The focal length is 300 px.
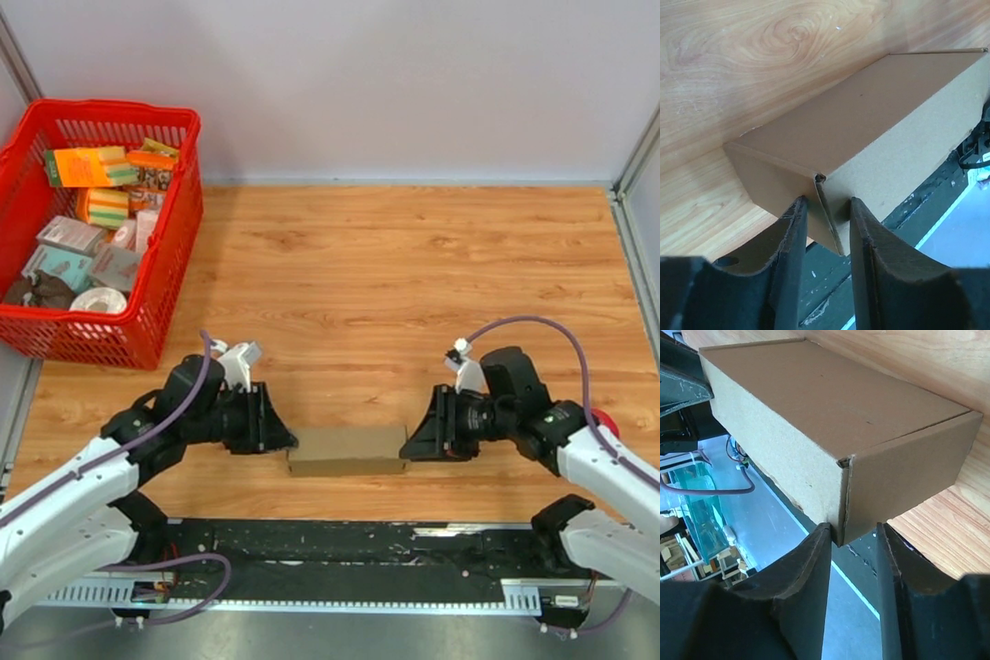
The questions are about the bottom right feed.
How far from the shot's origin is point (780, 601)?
0.177ft

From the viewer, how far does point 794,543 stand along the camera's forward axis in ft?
1.55

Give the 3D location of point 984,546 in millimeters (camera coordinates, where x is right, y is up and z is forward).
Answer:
(102, -33, 179)

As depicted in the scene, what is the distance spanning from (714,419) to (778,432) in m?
0.35

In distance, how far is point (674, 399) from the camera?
24.0 centimetres

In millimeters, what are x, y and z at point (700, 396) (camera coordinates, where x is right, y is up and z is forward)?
(-94, 75, 234)

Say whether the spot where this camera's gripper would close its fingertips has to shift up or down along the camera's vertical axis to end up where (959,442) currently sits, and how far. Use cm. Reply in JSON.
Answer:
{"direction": "up", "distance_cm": 4.5}

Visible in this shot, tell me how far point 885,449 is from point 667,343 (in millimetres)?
208

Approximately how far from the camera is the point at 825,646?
540mm

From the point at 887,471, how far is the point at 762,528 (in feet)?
1.67

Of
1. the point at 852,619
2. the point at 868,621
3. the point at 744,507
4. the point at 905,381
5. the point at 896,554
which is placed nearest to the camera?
the point at 896,554

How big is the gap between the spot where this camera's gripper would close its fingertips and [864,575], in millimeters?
183

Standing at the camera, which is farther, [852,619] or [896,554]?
[852,619]

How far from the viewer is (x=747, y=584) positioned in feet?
0.25

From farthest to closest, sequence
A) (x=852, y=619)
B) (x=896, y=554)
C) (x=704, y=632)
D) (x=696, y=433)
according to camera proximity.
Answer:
(x=696, y=433), (x=852, y=619), (x=896, y=554), (x=704, y=632)

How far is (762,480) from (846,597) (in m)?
0.23

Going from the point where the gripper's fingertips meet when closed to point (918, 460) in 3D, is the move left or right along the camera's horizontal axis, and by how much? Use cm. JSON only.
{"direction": "right", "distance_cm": 3.6}

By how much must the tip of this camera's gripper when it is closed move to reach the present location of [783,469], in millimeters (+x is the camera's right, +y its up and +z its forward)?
(-31, 31, 18)

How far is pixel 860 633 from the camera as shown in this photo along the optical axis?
0.38 meters

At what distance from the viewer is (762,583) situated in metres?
0.07

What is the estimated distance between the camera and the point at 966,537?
0.620ft

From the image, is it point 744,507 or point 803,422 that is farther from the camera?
point 744,507

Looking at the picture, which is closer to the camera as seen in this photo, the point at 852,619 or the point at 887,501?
the point at 887,501

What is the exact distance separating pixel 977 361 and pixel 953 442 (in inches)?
1.68

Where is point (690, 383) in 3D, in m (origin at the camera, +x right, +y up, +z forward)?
(-0.098, 0.082, 0.225)

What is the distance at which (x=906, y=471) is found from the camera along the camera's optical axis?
0.450 ft

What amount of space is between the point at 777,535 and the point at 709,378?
13.93 inches
